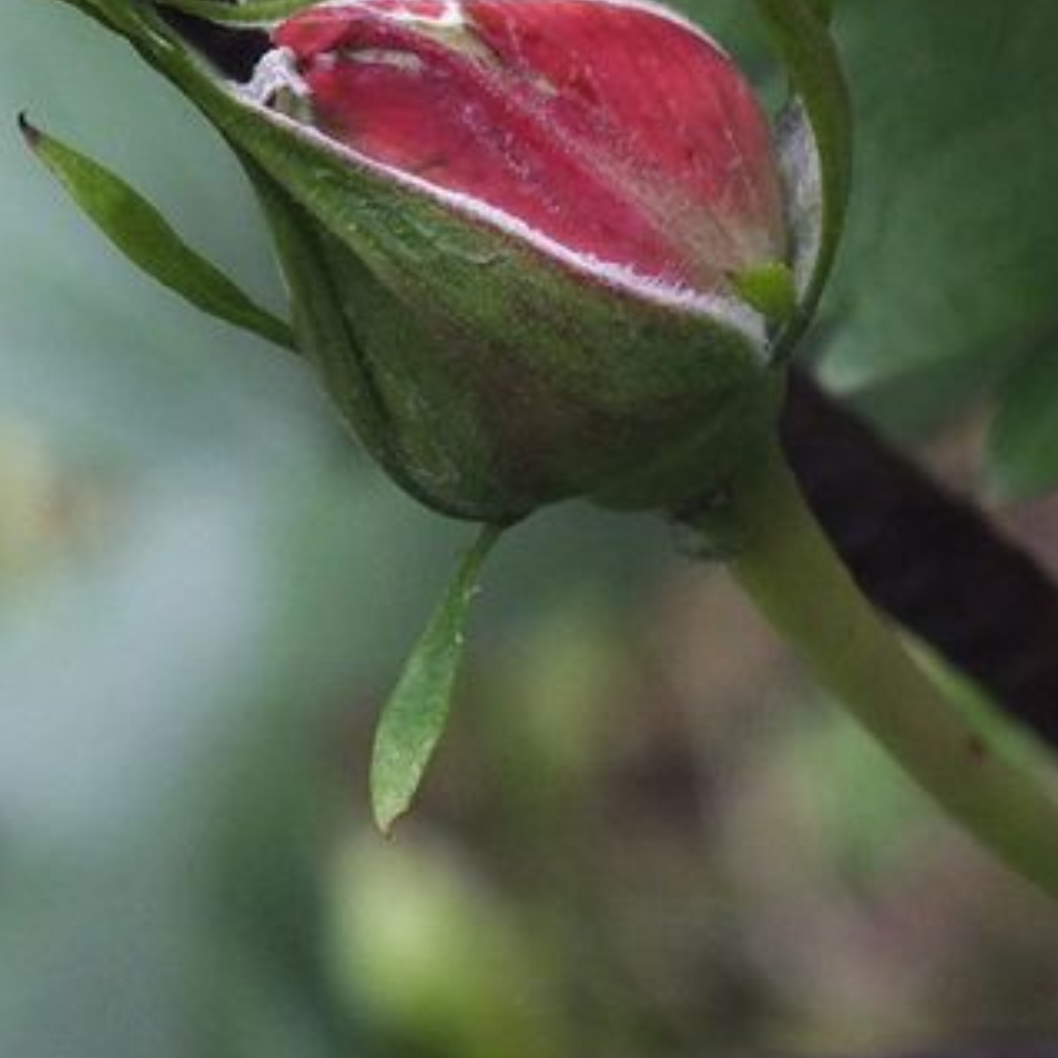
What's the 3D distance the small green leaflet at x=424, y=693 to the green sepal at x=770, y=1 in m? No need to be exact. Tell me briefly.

Around 0.03 meters, point to point.

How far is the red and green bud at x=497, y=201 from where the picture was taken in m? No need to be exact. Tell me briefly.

Depth: 0.18 meters.

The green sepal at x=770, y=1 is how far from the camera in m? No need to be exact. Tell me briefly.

Maybe 0.18 meters.

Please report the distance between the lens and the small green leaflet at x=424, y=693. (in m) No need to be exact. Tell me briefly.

0.19 meters or so.

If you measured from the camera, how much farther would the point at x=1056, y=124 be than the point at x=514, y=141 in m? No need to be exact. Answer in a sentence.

The gap is 0.07 meters.

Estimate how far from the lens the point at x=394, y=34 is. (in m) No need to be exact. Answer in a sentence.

It's about 0.18 meters away.

